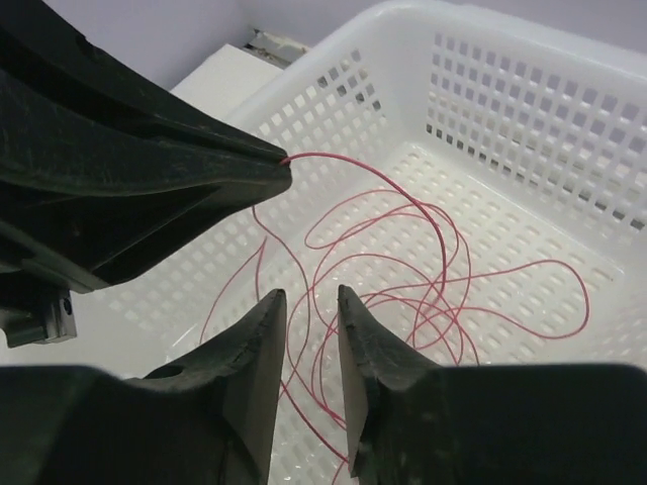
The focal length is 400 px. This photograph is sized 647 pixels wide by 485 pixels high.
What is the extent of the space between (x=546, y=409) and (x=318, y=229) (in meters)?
0.288

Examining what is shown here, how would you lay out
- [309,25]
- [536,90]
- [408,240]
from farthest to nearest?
1. [309,25]
2. [408,240]
3. [536,90]

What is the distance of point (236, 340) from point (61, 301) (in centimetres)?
7.2

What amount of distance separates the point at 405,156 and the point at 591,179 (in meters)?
0.138

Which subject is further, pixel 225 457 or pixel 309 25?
pixel 309 25

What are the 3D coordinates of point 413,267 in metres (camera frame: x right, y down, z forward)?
(0.061, 0.015, 0.276)

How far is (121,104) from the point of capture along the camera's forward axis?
0.335ft

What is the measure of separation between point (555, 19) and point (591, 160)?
0.088m

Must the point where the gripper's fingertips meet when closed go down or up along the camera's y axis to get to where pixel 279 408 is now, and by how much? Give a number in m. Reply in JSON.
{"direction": "down", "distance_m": 0.086}

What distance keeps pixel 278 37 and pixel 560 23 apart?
364 millimetres

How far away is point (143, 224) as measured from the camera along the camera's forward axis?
127 millimetres

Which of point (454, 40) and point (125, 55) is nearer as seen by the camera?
point (454, 40)

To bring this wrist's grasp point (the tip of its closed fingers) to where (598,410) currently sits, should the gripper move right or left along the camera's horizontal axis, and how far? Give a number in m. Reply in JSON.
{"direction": "right", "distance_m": 0.027}

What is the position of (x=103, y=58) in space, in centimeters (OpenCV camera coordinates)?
(-5.8, -4.9, 10.3)

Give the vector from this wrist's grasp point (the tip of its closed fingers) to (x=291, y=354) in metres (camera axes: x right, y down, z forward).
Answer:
(-0.018, 0.055, 0.124)

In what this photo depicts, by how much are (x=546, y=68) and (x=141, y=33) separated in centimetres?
44.9

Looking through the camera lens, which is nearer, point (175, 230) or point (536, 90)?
point (175, 230)

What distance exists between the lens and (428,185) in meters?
0.307

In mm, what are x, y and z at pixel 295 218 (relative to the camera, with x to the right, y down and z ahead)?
(-24, -21, 318)

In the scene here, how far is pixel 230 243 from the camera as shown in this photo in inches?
11.81

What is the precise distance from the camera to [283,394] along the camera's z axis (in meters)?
0.261

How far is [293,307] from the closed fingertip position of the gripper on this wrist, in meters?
0.145

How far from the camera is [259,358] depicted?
9.0cm

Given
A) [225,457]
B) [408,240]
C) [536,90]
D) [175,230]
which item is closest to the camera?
[225,457]

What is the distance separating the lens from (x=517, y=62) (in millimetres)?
224

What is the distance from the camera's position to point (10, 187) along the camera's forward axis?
0.086 meters

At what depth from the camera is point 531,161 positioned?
0.827ft
